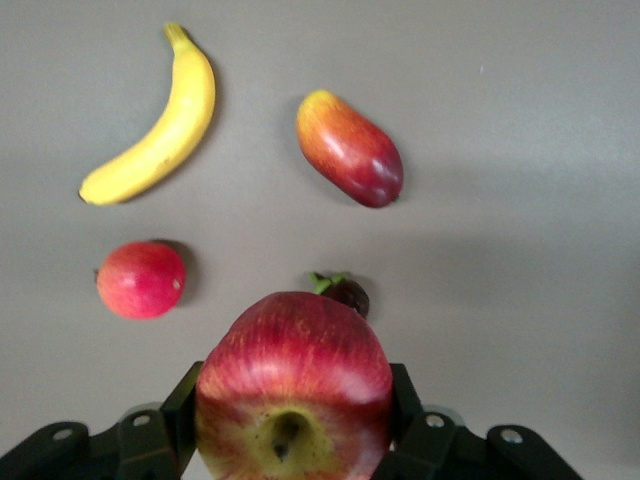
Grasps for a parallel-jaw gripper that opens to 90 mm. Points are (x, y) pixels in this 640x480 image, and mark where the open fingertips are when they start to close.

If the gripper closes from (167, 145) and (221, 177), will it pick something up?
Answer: No

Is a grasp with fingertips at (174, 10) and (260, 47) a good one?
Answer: No

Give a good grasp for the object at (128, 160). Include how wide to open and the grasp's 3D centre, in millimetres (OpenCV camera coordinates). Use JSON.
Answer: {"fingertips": [[149, 125], [203, 158]], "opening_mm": 61, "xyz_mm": [-145, -101, 382]}

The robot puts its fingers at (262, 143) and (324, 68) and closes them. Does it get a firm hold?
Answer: No

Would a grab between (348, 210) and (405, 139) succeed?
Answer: Yes

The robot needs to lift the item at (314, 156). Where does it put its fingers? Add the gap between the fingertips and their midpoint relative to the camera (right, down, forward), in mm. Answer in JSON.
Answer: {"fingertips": [[321, 188], [378, 114]], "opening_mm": 86, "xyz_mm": [25, -86, 361]}

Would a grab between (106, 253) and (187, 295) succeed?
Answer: Yes

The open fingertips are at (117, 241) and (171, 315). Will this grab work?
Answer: Yes

